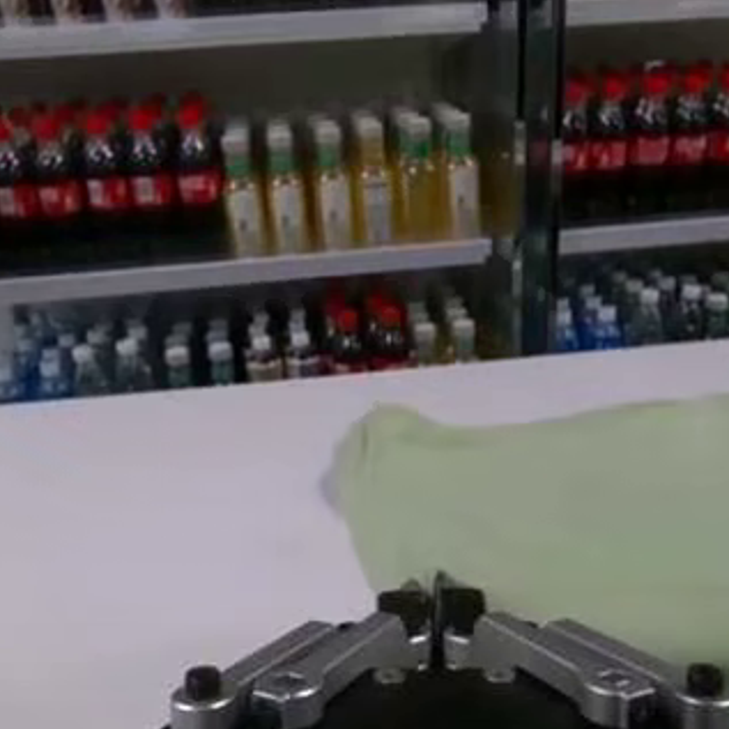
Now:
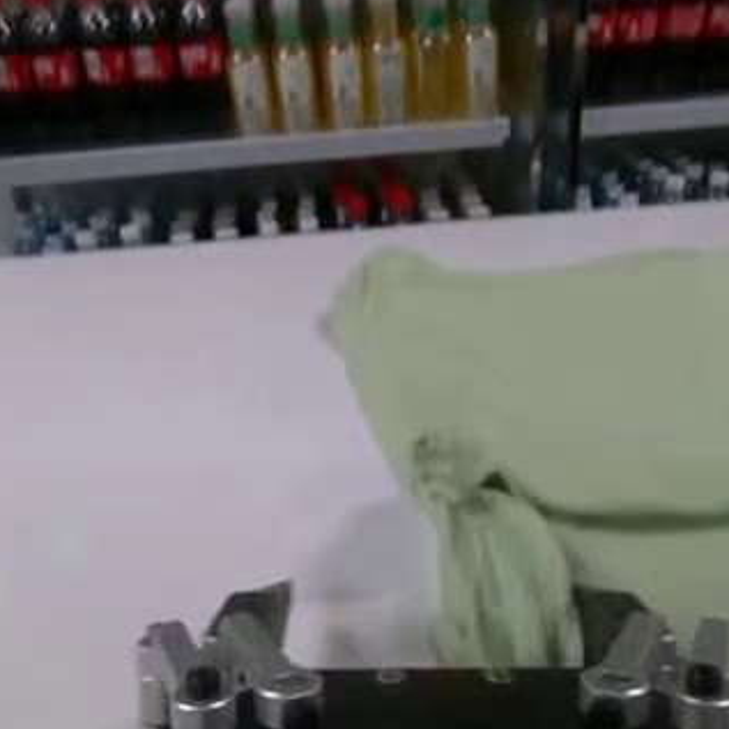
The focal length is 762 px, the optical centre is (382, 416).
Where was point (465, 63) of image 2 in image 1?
[448, 189]
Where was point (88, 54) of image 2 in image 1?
[92, 183]
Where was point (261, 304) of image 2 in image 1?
[263, 455]
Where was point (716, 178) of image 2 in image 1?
[687, 291]
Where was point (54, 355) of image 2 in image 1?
[65, 510]
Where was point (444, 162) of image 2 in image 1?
[430, 275]
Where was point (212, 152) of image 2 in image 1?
[207, 272]
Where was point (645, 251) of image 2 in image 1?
[623, 398]
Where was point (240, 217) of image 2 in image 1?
[233, 330]
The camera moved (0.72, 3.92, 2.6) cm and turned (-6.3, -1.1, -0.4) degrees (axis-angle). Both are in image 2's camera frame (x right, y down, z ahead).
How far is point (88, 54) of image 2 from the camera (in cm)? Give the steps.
Same point in image 1: (92, 183)
Lens distortion: small
Corrected for the turn = (92, 183) rotated by (6.3, 1.1, 0.4) degrees = (99, 88)
Disparity in y = 88 − 54 = 34 px
Pixels from centre = 88 − 416 = -328 px
Depth = (focal length × move down − pixels from centre × move ahead) / disparity = (762 × 3.92 − (-328) × 2.6) / 34 = (2987.04 − (-852.8)) / 34 = 3839.84 / 34 = 112.9 cm
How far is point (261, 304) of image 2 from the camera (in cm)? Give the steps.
Same point in image 1: (263, 455)
Lens distortion: small
Corrected for the turn = (263, 455) rotated by (6.3, 1.1, 0.4) degrees = (278, 370)
Disparity in y = 370 − 304 = 66 px
Pixels from centre = 370 − 416 = -46 px
Depth = (focal length × move down − pixels from centre × move ahead) / disparity = (762 × 3.92 − (-46) × 2.6) / 66 = (2987.04 − (-119.6)) / 66 = 3106.64 / 66 = 47.1 cm
